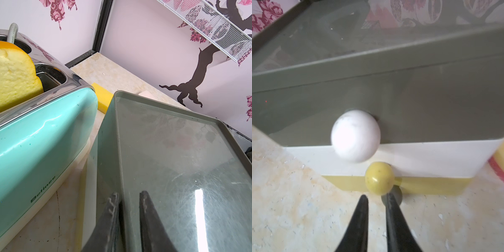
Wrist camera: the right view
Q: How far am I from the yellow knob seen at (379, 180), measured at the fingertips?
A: 1.2 inches from the fingertips.
